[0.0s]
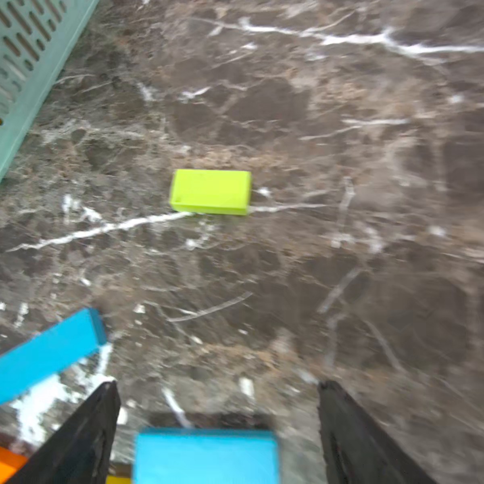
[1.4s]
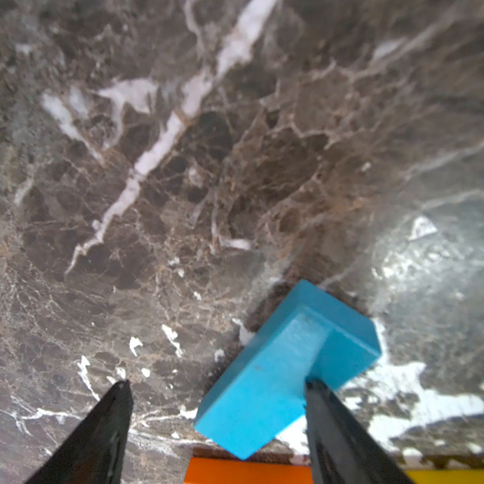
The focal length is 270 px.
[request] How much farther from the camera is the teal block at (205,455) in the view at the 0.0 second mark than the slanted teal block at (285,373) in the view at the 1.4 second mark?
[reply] 7.1 centimetres
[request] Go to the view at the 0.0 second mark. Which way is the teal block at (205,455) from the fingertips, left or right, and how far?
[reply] Left: 0.7 centimetres
